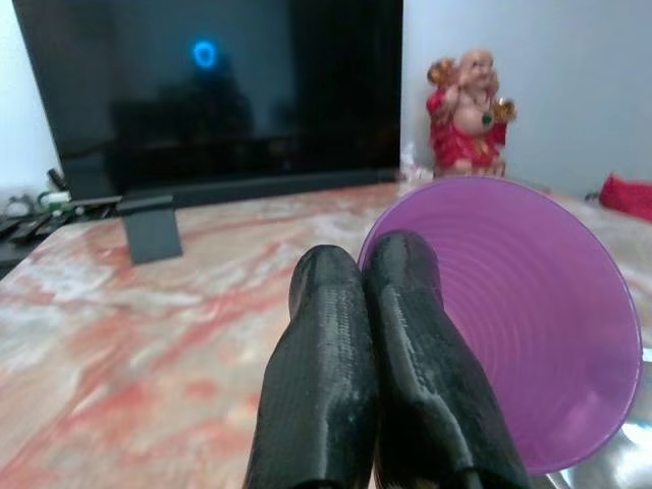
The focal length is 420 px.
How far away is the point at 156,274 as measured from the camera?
52.4 centimetres

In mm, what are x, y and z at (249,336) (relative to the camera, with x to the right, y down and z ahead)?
(-75, 91, 385)

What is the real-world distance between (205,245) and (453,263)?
0.53 metres

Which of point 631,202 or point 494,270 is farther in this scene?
point 631,202

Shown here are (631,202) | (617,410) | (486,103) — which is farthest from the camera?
(486,103)

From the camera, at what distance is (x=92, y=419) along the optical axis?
0.30 meters

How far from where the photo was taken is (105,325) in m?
0.42

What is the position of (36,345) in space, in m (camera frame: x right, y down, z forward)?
(-0.281, 0.102, 0.390)

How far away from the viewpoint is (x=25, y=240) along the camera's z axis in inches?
43.59

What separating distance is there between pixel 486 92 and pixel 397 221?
4.948 feet

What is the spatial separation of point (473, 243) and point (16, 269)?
651 mm

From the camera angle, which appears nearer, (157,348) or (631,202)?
(157,348)

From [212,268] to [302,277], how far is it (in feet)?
1.53

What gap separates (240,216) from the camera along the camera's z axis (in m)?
0.74

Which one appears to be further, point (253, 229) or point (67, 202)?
point (67, 202)

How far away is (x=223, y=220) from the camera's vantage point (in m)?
0.72

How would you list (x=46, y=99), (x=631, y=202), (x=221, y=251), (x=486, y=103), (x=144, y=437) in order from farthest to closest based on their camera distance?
(x=486, y=103)
(x=46, y=99)
(x=631, y=202)
(x=221, y=251)
(x=144, y=437)

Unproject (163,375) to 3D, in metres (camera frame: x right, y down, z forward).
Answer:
(-0.139, 0.114, 0.342)

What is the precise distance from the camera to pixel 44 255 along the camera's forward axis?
61.6 cm

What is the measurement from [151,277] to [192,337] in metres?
0.17

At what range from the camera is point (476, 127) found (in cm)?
142.2

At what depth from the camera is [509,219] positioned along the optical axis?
0.13m

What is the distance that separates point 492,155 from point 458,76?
0.30 metres
